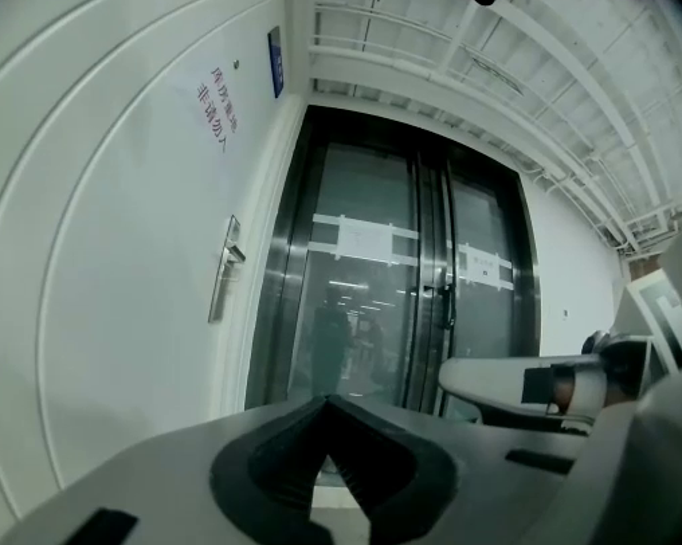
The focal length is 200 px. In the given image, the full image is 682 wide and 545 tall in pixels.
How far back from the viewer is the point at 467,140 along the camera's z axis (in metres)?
1.495

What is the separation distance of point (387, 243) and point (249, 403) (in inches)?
45.02

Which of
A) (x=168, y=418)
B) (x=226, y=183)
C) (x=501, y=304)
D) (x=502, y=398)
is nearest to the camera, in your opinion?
(x=502, y=398)

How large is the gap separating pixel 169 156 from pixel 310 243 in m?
0.887

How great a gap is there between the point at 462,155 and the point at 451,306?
4.228 ft

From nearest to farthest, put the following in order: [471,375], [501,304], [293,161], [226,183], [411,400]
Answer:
[471,375] → [226,183] → [411,400] → [293,161] → [501,304]

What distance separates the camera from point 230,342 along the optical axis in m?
0.582

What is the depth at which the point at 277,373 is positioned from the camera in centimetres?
92.2

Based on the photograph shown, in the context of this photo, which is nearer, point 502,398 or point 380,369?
point 502,398

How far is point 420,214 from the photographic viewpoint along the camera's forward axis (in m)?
1.276

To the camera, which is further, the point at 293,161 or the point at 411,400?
the point at 293,161

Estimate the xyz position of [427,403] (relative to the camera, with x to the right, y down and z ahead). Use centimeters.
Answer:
(51.7, 74.2, 98.5)

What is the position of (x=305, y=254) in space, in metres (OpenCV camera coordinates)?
(-0.197, -0.103, 1.121)

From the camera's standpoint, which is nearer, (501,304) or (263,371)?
(263,371)

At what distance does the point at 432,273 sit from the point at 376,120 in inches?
48.28

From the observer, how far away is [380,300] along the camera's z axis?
3.675 feet

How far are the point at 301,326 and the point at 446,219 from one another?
1.166 meters

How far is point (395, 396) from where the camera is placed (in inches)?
38.89

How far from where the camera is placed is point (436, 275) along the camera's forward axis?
119.0cm

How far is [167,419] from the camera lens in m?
0.282

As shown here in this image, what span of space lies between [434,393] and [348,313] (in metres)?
0.704

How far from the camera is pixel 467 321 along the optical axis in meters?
1.165

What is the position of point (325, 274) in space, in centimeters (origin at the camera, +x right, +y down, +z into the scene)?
(-8.5, 1.0, 111.4)
